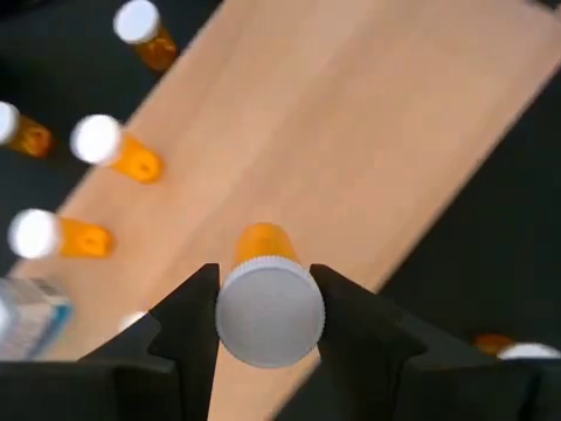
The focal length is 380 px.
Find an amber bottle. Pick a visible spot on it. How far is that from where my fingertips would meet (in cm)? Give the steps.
Where the fingertips would meet: pixel (273, 280), depth ≈ 11.0 cm
Amber bottle: pixel (264, 297), depth ≈ 8.5 cm
Ahead = object depth − fingertip depth = 8.5 − 11.0 = -2.5 cm
Right of the fingertips ≈ -0.4 cm
Down from the fingertips ≈ 0.0 cm
Straight-line distance = √(ahead² + right² + down²) = √((-2.5)² + (-0.4)² + 0.0²) = 2.5 cm
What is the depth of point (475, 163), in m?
0.208
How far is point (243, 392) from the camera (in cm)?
22.2
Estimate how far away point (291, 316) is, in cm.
8.4
